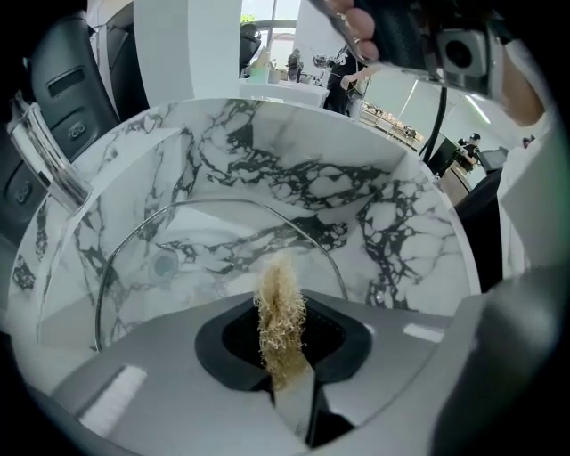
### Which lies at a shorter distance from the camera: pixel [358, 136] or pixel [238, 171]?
pixel [358, 136]

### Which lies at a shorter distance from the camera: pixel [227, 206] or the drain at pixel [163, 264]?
the drain at pixel [163, 264]

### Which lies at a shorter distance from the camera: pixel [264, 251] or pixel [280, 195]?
pixel [264, 251]

